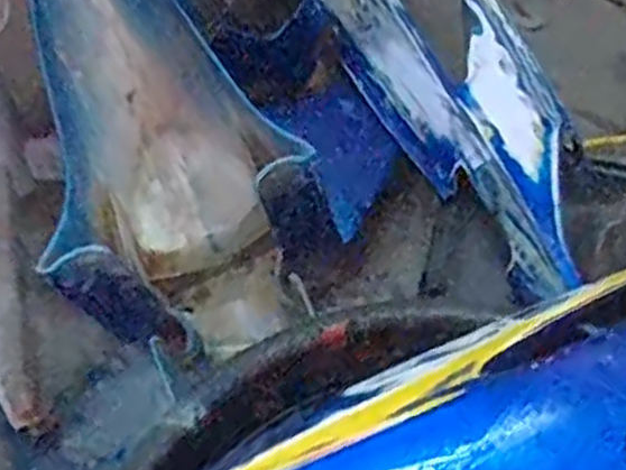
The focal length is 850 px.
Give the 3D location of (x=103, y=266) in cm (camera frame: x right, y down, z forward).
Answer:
(-15.2, 2.3, 63.0)

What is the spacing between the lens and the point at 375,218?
83.3cm

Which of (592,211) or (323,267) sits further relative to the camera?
(592,211)

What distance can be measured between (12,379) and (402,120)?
41.8 centimetres

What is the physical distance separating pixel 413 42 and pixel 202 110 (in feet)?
0.734

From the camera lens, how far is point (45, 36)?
2.381 ft

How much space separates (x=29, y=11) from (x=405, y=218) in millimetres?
376

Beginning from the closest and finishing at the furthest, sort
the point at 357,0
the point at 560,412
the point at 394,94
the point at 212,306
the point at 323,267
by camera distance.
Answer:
1. the point at 560,412
2. the point at 323,267
3. the point at 212,306
4. the point at 394,94
5. the point at 357,0

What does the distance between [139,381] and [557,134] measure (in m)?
0.408

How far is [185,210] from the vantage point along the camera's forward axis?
0.757 m

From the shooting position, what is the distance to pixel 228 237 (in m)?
0.752

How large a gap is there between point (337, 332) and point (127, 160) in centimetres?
35.7

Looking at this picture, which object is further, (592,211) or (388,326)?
(592,211)

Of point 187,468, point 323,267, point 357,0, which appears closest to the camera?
point 187,468

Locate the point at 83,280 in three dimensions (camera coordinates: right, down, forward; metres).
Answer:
(-0.165, 0.033, 0.626)

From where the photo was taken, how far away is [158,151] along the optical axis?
0.766 metres

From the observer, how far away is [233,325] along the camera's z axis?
28.39 inches

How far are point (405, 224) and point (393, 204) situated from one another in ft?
0.079

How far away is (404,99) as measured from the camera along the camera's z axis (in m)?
0.823

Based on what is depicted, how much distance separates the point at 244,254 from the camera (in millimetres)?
751

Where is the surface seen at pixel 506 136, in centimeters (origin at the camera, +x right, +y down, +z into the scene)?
(16.6, -8.5, 72.5)

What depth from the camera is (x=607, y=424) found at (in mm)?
333

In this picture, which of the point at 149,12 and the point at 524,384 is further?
the point at 149,12
